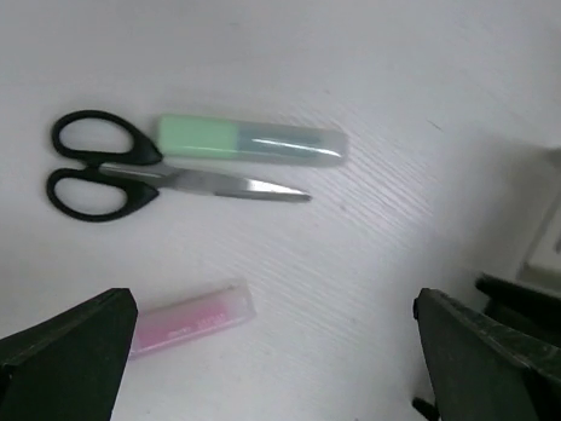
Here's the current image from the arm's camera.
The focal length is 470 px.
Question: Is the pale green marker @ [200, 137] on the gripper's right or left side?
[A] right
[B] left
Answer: B

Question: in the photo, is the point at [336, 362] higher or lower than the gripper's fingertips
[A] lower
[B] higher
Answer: A

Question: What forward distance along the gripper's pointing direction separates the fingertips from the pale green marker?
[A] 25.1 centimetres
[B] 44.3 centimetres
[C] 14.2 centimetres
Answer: C

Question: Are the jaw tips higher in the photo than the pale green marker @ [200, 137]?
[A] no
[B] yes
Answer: A

